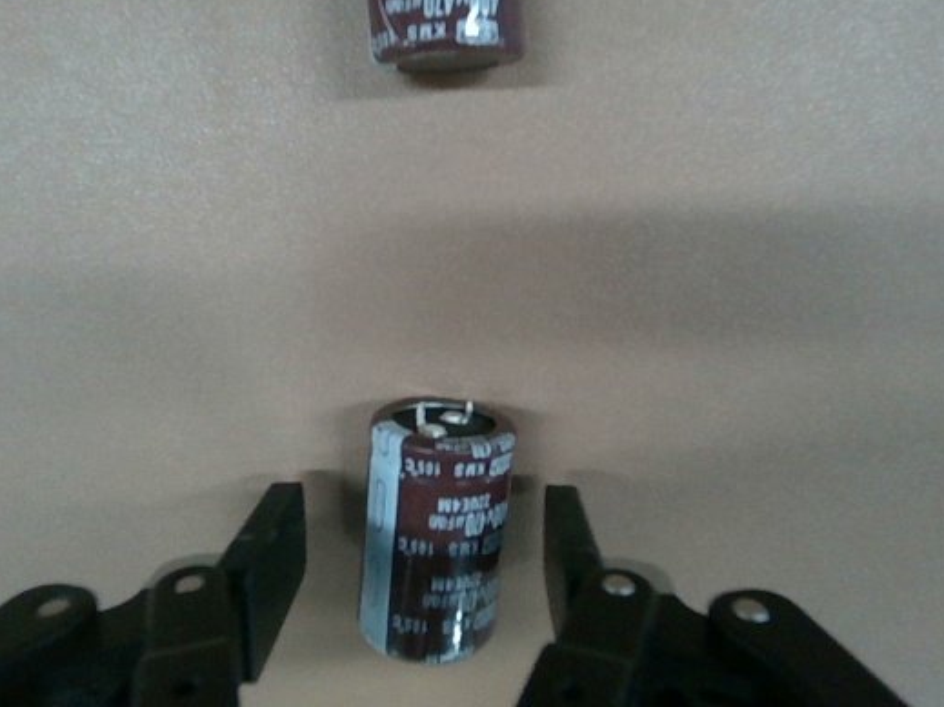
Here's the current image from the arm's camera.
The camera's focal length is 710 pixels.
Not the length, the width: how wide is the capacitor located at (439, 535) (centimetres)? 2.8 centimetres
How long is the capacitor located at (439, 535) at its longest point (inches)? 2.1 inches
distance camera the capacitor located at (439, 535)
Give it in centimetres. 13.5 centimetres
